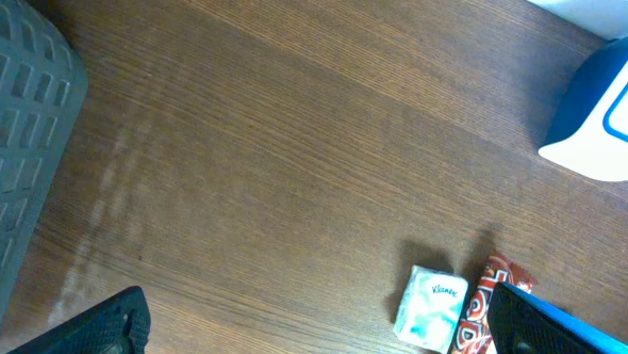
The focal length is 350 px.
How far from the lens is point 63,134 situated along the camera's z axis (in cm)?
32.1

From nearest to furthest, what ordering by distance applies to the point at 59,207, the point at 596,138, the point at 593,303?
1. the point at 596,138
2. the point at 59,207
3. the point at 593,303

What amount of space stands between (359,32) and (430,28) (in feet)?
0.243

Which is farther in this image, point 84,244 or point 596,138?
point 84,244

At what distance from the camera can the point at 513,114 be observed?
358 millimetres

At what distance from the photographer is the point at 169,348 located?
0.348 metres

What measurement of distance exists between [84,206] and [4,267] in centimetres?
7.7

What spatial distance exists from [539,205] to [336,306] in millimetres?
241

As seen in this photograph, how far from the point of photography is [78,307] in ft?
1.126

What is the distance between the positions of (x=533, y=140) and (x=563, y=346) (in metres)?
0.355

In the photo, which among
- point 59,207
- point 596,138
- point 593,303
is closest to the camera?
point 596,138

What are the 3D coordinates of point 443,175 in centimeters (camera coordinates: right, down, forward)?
(13.5, -0.2, 35.7)

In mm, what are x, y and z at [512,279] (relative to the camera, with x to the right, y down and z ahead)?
(201, 104, 341)

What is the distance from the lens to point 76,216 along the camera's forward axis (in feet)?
1.119

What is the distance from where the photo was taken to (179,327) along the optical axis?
13.71 inches

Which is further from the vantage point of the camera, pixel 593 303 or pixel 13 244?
pixel 593 303

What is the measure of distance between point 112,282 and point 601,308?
1.712 feet

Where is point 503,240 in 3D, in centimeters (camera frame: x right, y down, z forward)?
(20.3, 6.8, 36.2)

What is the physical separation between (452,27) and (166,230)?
356mm

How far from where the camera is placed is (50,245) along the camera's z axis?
0.340 meters

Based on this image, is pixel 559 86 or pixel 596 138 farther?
pixel 559 86

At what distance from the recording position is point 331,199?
1.157ft

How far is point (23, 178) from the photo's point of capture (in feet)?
0.923
